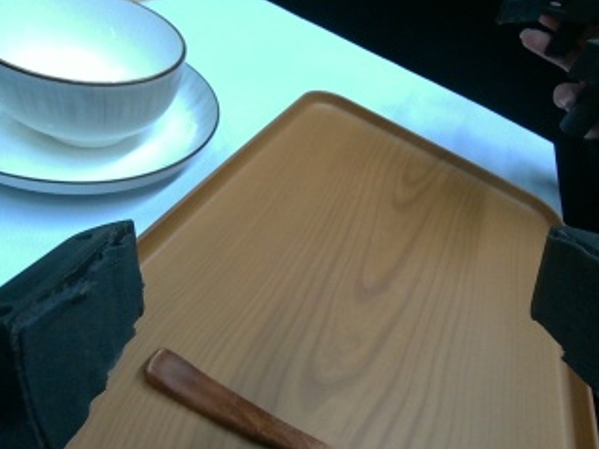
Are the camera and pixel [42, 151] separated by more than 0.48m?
no
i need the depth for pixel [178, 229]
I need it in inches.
9.5in
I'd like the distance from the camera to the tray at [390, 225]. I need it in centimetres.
30.6cm
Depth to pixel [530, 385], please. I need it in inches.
9.5in
